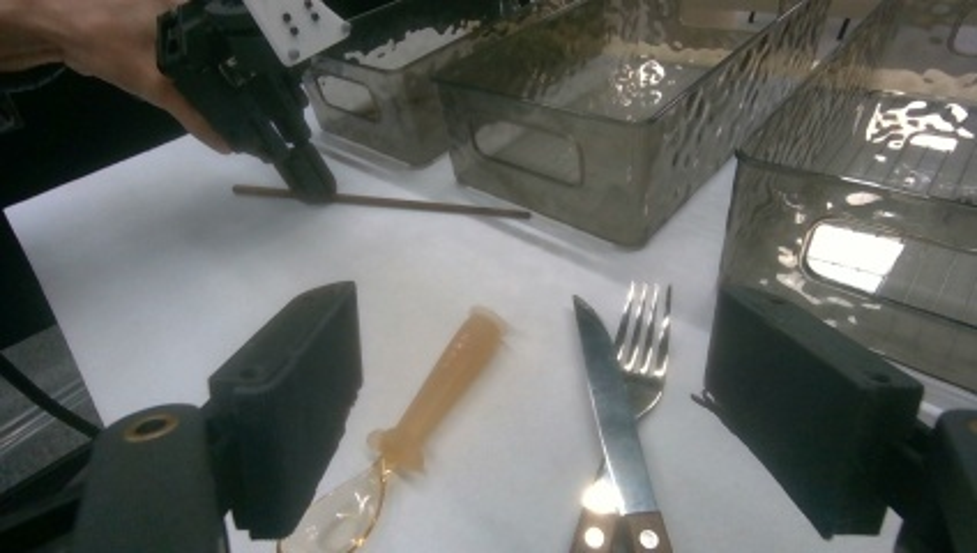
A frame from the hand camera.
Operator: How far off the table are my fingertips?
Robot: About 10.7cm.
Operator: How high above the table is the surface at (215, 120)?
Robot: About 8.2cm.
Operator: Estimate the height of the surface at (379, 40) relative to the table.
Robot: About 5.1cm.
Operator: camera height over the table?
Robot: About 18.8cm.
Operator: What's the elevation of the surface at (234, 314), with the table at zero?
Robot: About 0.0cm.
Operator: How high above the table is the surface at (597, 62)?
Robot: About 1.8cm.
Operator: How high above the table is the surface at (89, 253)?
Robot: About 0.0cm.
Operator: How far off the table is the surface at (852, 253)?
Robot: About 4.4cm.
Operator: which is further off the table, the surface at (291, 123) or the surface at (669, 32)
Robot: The surface at (291, 123).
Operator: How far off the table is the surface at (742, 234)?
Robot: About 4.2cm.
